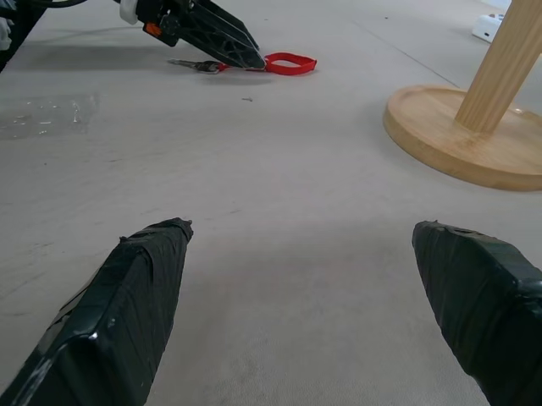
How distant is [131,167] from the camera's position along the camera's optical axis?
18.5 centimetres

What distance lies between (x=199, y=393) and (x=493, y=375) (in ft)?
0.264

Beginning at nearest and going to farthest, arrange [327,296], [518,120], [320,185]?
[327,296], [320,185], [518,120]

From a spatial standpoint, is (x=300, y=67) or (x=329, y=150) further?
(x=300, y=67)

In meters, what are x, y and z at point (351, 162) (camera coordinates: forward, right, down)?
(0.210, 0.053, -0.025)

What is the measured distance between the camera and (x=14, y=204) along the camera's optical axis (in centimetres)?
15.6

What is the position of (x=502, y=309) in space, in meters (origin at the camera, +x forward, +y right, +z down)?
(0.062, 0.045, 0.020)

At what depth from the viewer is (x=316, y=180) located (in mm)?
193

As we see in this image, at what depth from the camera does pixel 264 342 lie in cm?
11.9

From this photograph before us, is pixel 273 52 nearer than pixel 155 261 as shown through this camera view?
No

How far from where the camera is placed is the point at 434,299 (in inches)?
3.45

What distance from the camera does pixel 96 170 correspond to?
0.180 meters

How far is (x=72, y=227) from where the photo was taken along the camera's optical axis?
149 mm

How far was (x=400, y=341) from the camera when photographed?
0.124 metres

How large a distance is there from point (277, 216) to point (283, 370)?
0.244 feet

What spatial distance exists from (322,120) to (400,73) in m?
0.142

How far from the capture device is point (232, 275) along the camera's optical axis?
13.9 cm

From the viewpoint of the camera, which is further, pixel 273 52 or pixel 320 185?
pixel 273 52

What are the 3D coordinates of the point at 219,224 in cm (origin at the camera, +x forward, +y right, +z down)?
(16.0, -2.2, 1.0)

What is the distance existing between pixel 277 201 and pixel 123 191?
79mm

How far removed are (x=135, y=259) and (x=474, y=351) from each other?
7.3 centimetres

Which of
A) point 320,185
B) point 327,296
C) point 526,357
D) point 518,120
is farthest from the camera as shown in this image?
point 518,120

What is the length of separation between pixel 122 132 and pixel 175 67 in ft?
0.342
